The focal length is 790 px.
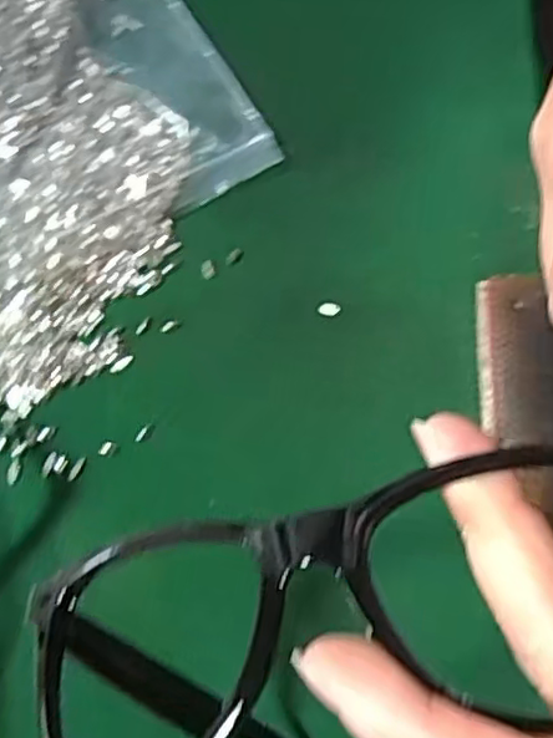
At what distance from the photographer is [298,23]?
1.059 ft

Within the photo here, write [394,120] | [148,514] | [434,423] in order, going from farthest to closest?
[394,120] → [148,514] → [434,423]

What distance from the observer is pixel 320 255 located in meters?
0.298

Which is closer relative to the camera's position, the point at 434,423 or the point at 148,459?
the point at 434,423

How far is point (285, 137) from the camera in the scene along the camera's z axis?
30.6 cm

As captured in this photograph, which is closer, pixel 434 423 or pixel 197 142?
pixel 434 423

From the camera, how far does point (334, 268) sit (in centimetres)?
29.8

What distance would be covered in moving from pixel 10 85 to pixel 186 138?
0.234 feet

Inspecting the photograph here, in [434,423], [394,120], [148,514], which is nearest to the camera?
[434,423]

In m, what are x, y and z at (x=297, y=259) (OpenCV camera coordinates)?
(0.008, -0.042, 0.297)

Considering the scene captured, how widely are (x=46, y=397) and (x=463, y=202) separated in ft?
0.571

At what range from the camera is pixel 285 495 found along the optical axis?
27.6cm

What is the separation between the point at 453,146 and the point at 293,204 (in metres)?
0.068

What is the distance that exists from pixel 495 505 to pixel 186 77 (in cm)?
22.5

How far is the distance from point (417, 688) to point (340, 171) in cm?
21.6

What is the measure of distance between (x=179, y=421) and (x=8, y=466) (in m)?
0.064

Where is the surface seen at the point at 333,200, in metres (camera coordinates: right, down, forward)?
(0.022, -0.065, 0.301)

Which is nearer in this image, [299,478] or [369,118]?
[299,478]

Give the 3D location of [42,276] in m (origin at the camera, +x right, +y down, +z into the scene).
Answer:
(-0.088, -0.035, 0.290)

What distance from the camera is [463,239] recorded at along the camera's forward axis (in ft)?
0.981

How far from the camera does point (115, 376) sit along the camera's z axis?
0.947ft

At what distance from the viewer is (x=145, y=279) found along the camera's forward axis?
0.297m

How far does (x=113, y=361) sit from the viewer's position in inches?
11.41
